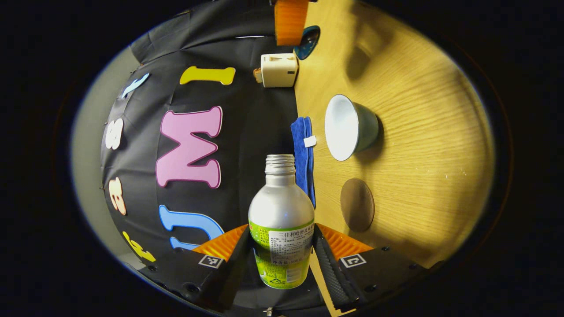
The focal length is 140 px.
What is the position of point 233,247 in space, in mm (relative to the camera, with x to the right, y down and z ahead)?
(-37, 76, 85)

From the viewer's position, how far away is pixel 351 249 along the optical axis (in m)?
0.076

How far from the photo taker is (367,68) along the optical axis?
4.81 inches

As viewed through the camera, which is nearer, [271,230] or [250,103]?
[271,230]

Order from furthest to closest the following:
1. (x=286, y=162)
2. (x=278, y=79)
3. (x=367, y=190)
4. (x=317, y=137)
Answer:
(x=278, y=79)
(x=317, y=137)
(x=367, y=190)
(x=286, y=162)

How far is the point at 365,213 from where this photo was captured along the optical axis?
161 millimetres

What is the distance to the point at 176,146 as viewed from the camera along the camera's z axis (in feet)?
1.369

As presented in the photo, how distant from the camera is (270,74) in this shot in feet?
1.528

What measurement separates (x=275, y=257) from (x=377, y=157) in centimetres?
16.8

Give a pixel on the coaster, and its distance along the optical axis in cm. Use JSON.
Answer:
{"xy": [357, 204], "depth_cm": 18.6}

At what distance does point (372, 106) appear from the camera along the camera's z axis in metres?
0.140

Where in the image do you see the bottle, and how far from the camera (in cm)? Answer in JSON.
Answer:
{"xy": [281, 224], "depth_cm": 9.3}

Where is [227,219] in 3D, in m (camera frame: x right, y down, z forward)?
(-0.188, 0.231, 0.421)

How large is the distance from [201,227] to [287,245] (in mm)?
452

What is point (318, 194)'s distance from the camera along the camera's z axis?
0.374m

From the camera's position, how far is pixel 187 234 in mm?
361

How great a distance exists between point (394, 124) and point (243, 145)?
0.460m

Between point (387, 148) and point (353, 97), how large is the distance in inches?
4.29

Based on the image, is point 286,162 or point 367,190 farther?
point 367,190
